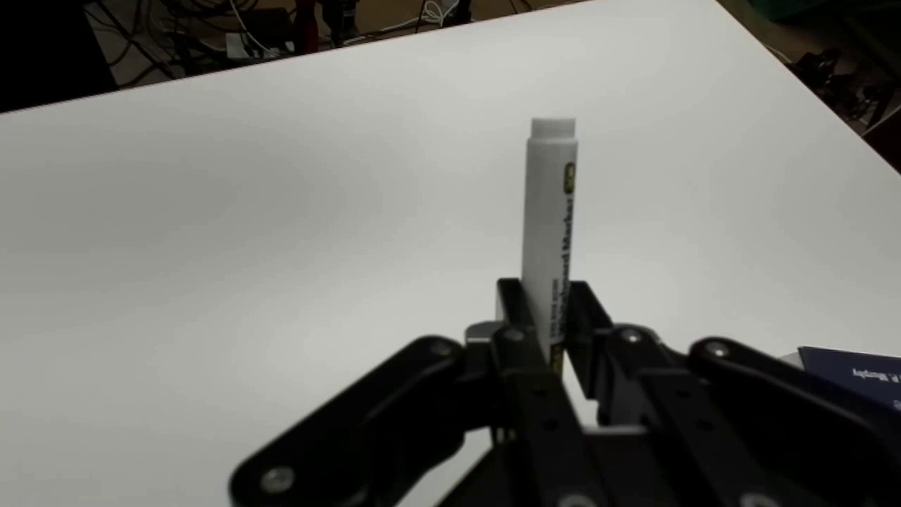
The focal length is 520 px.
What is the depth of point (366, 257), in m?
0.336
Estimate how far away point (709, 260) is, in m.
0.405
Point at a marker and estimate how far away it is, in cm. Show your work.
Pixel: (552, 146)
Edges: (523, 244), (571, 246)
Apparent size = √((571 - 523)² + (246 - 244)²) = 48 px
True size ≈ 1.4 cm
Distance = focal length · true size / apparent size = 520 · 1.4 / 48 = 15.2 cm
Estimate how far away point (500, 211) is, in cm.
38.0
